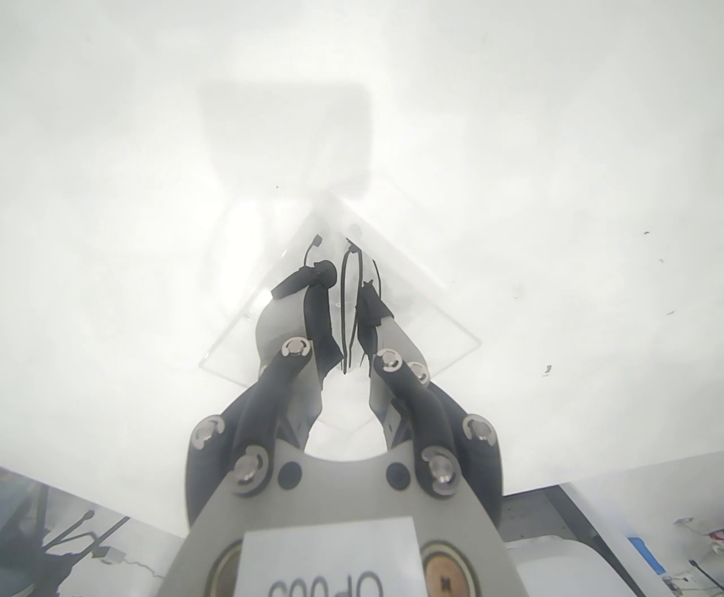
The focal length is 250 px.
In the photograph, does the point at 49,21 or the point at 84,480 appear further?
the point at 84,480

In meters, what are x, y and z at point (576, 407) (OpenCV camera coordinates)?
(0.191, 0.093, 0.212)

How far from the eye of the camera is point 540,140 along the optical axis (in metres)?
0.110

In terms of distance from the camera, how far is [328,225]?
0.421ft

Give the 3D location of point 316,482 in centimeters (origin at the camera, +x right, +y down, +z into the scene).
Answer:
(-0.7, 4.3, 5.8)

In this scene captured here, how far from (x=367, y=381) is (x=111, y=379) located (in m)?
0.188

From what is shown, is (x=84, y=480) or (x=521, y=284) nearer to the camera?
(x=521, y=284)

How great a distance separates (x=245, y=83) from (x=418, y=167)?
0.256 feet

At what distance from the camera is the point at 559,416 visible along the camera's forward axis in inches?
8.57

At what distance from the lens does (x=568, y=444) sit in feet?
0.794

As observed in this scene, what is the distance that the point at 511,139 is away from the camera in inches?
4.33

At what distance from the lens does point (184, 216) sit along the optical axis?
125 millimetres

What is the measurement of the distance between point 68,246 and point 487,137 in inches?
8.39

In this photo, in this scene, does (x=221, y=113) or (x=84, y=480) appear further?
(x=84, y=480)

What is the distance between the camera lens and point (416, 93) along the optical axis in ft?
0.332

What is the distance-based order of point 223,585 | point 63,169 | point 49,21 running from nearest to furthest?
point 223,585 < point 49,21 < point 63,169

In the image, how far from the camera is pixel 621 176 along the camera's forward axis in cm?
11.8

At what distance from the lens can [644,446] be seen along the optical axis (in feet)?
0.808

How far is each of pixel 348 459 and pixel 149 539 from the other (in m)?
3.366

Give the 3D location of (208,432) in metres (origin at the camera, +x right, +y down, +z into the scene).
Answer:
(-0.039, 0.038, 0.071)

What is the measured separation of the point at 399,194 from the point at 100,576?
14.300 ft

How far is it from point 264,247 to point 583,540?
574mm

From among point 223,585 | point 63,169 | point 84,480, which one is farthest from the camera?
point 84,480
